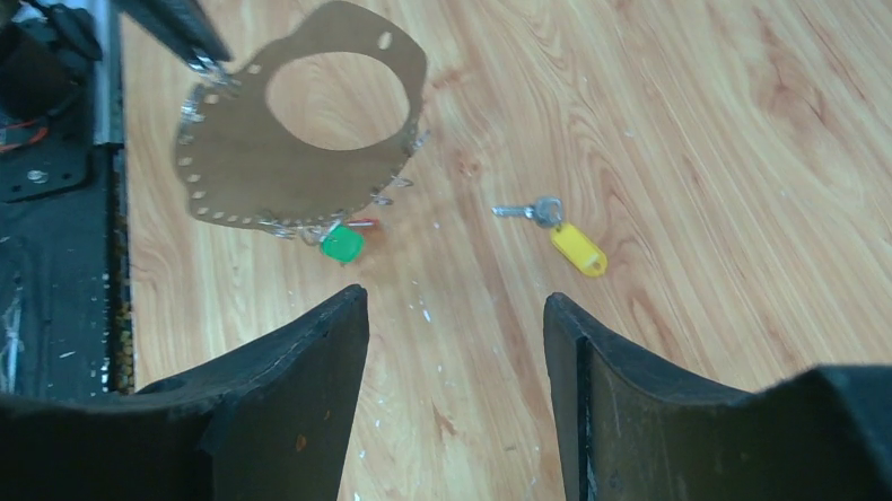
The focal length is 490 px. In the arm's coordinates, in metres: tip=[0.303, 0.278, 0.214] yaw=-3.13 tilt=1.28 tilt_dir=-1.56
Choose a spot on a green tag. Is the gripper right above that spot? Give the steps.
Green tag: pixel (340, 245)
Going straight down, the gripper lands at: (467, 379)
Offset right in the image ≈ -0.092 m
Offset up in the image ≈ 0.091 m
Image right, in the arm's axes = (cos(yaw), sin(yaw)) = (cos(-3.13), sin(-3.13)) = (-1.000, -0.012)
Image up, in the arm's axes = (-sin(yaw), cos(yaw)) = (0.012, -1.000)
Move = offset right × image right + offset up × image up = -0.092 × (-1.000, -0.012) + 0.091 × (0.012, -1.000) = (0.093, -0.090) m
New position = tip + move = (0.303, 0.278) + (0.093, -0.090) = (0.396, 0.188) m
Length of the move = √(0.093² + (-0.090)²) = 0.129 m
Lined up (within 0.02 m)? 0.129 ≥ 0.02, so no
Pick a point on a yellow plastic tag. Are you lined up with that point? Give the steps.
Yellow plastic tag: pixel (570, 244)
Going straight down, the gripper lands at: (467, 379)
Offset right in the image ≈ 0.076 m
Offset up in the image ≈ 0.096 m
Image right, in the arm's axes = (cos(yaw), sin(yaw)) = (cos(-3.13), sin(-3.13)) = (-1.000, -0.012)
Image up, in the arm's axes = (-sin(yaw), cos(yaw)) = (0.012, -1.000)
Move = offset right × image right + offset up × image up = 0.076 × (-1.000, -0.012) + 0.096 × (0.012, -1.000) = (-0.075, -0.097) m
New position = tip + move = (0.303, 0.278) + (-0.075, -0.097) = (0.228, 0.181) m
Length of the move = √((-0.075)² + (-0.097)²) = 0.123 m
Lined up (within 0.02 m)? 0.123 ≥ 0.02, so no
